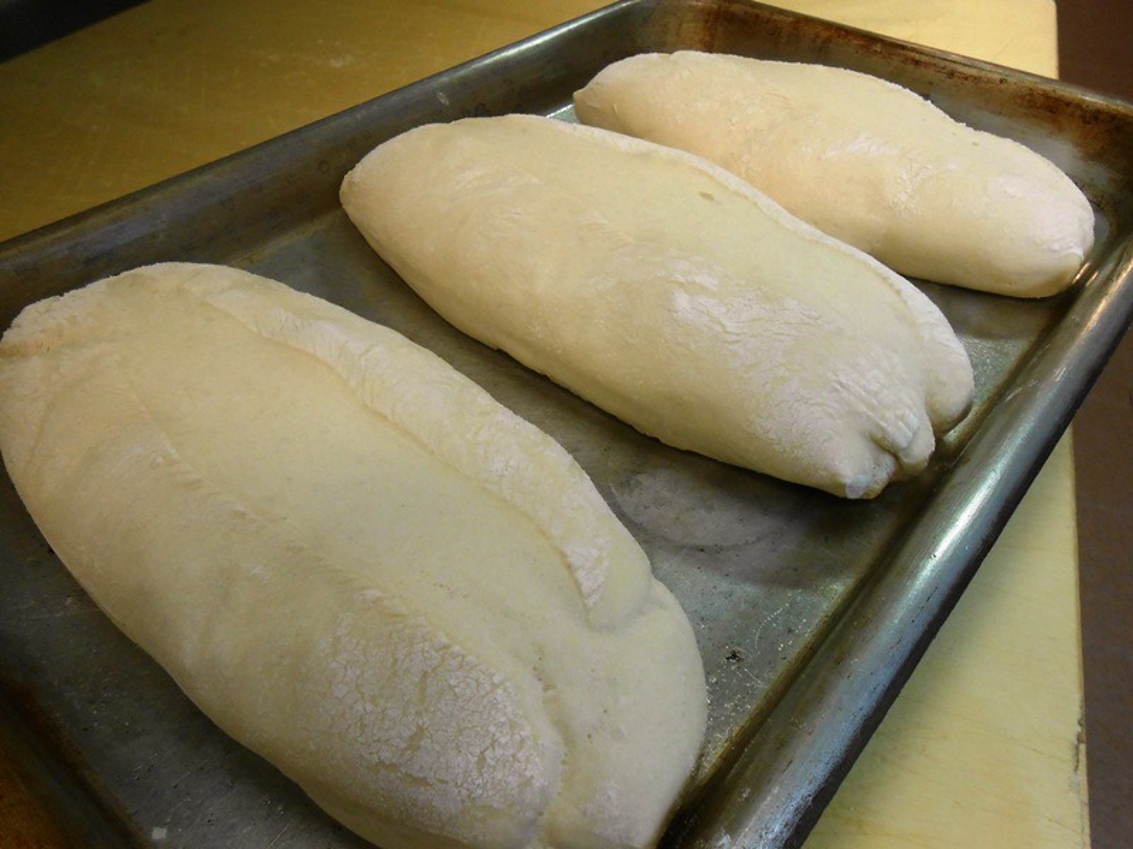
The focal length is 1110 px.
Q: Which has the larger depth value, pixel (739,419) or pixel (170,203)?
A: Pixel (170,203) sits farther back.
Q: In terms of depth, which comes first from the camera: pixel (288,195) or the unbaked dough at (669,297)?
A: The unbaked dough at (669,297), by the look of it.
Q: Distance of pixel (198,392) from camera < 20 cm?
A: nope
Q: What's the 3D distance pixel (739,419) to the unbaked dough at (669,297)?
A: Straight line: 4.9 cm.
